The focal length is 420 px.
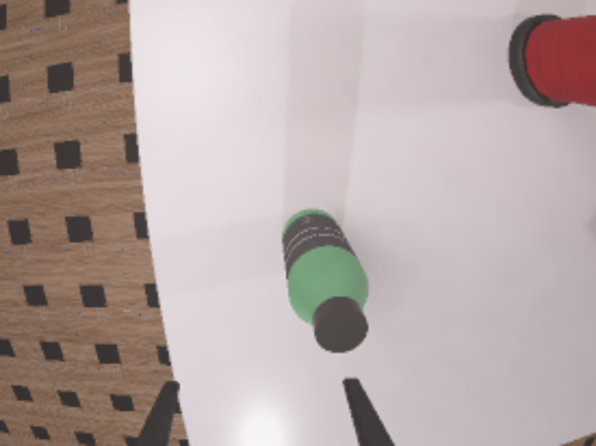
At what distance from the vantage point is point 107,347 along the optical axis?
1.427 m

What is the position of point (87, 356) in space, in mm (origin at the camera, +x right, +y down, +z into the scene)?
(-824, 531, 1434)

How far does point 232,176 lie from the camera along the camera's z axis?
1.137 feet

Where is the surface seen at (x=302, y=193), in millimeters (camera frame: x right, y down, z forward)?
(4, -25, 356)

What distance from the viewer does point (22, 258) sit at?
1.293m

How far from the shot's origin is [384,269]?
1.260 ft

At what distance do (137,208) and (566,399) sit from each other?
125.0 centimetres

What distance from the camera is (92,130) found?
1188 millimetres

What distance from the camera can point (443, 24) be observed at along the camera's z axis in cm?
32.0

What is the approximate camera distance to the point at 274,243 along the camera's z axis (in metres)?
0.368

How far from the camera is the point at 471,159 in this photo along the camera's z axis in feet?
1.176

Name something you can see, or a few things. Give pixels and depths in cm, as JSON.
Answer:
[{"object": "bottle", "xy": [326, 280], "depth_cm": 24.3}]

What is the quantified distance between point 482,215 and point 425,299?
100 mm
